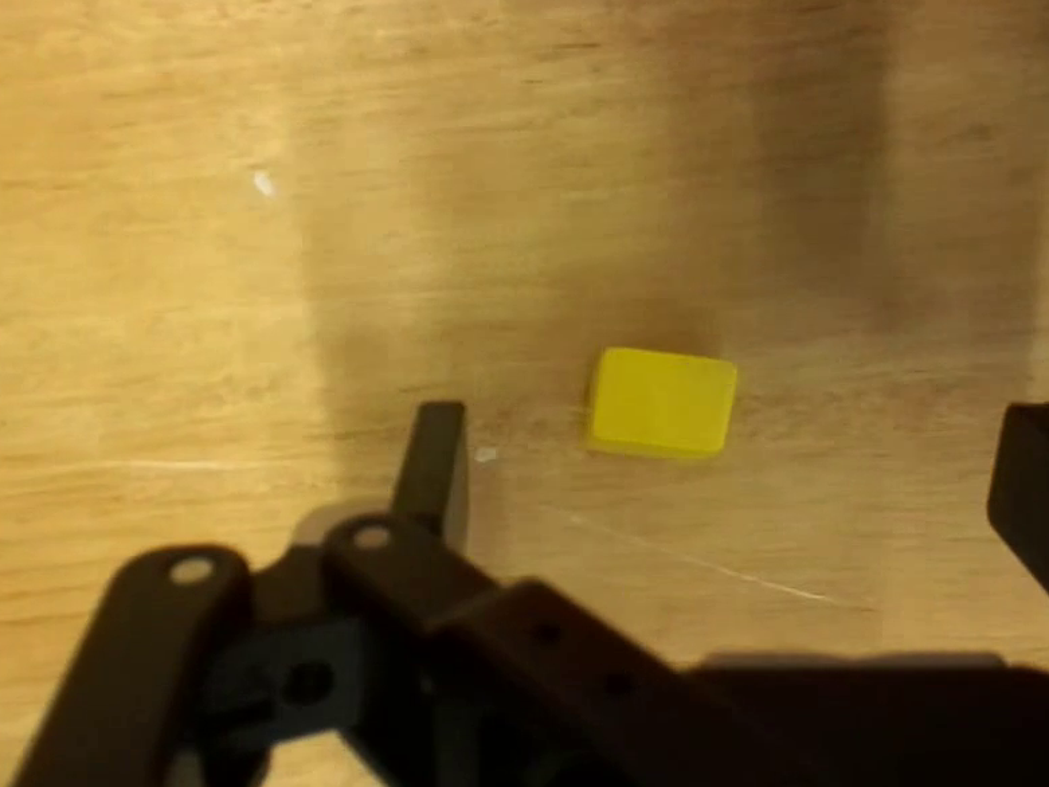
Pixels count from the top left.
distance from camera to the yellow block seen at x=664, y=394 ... 20.1 cm
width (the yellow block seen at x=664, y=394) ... 2.8 cm
